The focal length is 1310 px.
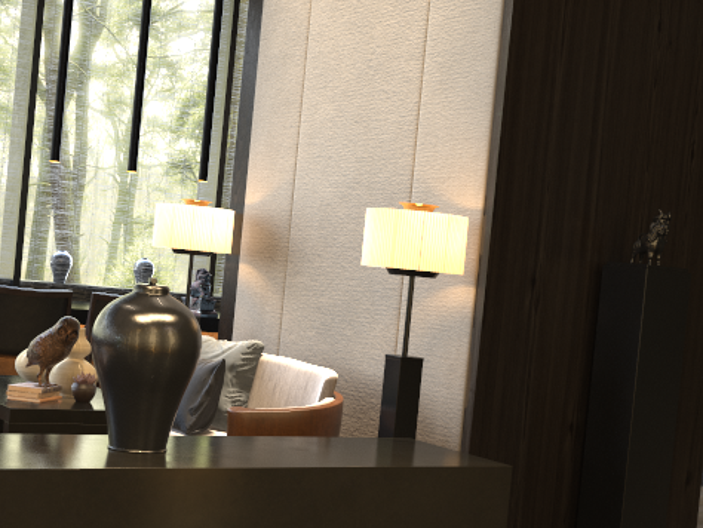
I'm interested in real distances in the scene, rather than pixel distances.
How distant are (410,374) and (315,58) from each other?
1.90 metres

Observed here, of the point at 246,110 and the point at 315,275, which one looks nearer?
the point at 315,275

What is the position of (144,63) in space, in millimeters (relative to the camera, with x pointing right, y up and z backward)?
(-1312, 1276, -8485)

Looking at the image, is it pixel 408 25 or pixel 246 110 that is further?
pixel 246 110

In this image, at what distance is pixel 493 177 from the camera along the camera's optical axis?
4840 mm

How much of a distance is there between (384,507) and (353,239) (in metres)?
1.96

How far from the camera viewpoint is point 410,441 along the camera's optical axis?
4.51 m

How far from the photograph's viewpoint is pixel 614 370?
4.94 m

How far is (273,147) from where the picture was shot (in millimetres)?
6313

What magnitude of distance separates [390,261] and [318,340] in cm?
128

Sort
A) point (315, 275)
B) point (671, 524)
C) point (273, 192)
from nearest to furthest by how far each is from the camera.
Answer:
point (671, 524) < point (315, 275) < point (273, 192)

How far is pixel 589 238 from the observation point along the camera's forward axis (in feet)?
16.6

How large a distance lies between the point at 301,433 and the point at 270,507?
115 centimetres

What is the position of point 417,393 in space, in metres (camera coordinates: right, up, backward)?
(0.24, -0.47, -4.76)

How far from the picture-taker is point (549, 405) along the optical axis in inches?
197

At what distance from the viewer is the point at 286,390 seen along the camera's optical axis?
543 cm

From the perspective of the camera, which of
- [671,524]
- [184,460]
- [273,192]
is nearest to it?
[184,460]

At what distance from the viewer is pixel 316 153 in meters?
5.97

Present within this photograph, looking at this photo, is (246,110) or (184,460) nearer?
(184,460)

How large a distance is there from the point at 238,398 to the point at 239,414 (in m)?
0.90

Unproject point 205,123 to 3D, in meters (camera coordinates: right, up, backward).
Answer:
(-0.96, 0.92, -8.74)

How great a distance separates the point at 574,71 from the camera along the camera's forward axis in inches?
196

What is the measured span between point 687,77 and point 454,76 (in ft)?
3.22
